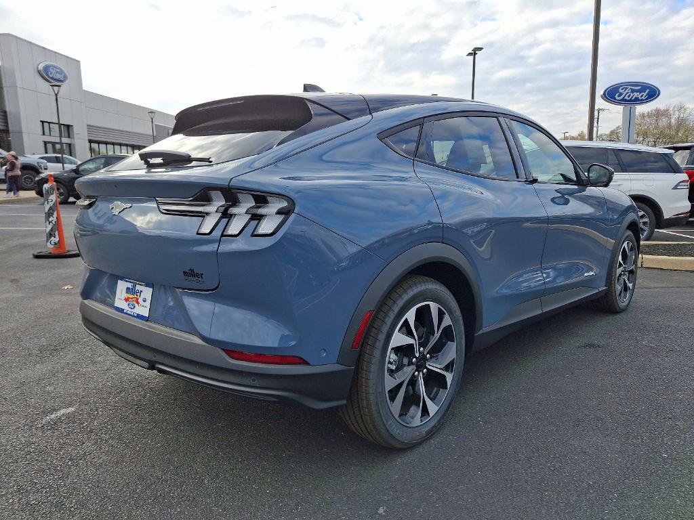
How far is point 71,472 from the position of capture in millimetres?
2229

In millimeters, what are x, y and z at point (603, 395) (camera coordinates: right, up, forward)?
(1491, -786, 2979)

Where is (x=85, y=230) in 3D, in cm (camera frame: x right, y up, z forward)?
(-128, 14, 251)

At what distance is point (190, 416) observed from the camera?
2.73 m

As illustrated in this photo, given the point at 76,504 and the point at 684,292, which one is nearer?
the point at 76,504

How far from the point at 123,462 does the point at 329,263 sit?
135cm

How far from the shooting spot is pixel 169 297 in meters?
2.14

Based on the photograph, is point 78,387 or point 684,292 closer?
point 78,387

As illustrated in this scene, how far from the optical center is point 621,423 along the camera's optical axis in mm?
2645

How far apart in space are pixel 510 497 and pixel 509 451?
34cm

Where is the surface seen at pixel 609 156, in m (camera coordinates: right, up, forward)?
(4.54, 1.79, 8.86)

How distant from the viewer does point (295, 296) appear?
1898 millimetres

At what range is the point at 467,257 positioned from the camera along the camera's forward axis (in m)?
2.61

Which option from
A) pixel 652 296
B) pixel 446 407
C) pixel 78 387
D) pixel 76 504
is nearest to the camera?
pixel 76 504

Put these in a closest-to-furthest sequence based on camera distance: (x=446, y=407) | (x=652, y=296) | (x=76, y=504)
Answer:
(x=76, y=504) → (x=446, y=407) → (x=652, y=296)

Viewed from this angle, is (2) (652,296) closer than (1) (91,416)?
No

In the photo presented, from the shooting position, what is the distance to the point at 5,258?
7.55m

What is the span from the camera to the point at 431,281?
245 centimetres

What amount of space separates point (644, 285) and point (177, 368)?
5.51 m

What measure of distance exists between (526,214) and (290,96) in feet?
5.13

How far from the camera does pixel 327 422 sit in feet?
8.80

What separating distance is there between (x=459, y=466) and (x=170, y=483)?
125 cm

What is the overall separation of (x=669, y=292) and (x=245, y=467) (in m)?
5.03
